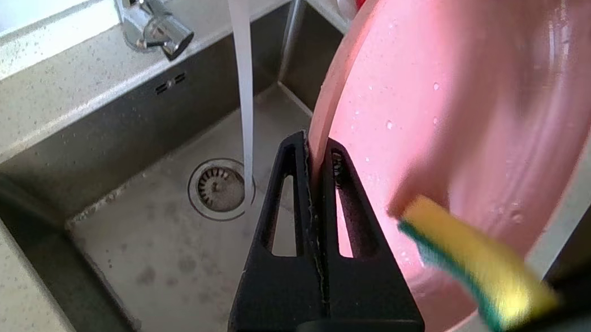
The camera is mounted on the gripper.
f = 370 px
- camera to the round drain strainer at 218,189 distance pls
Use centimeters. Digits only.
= 64.6
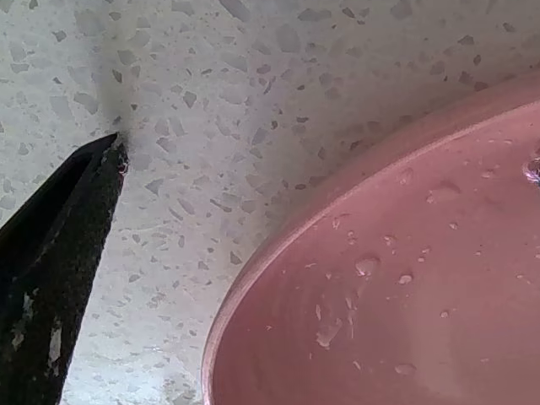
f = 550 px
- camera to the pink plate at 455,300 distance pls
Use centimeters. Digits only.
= 15.5
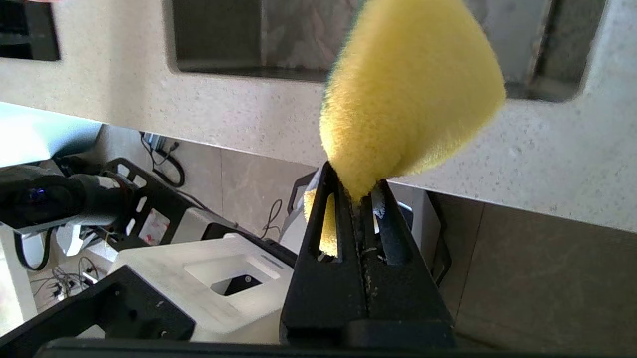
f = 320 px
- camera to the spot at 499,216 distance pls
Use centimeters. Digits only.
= 116.8
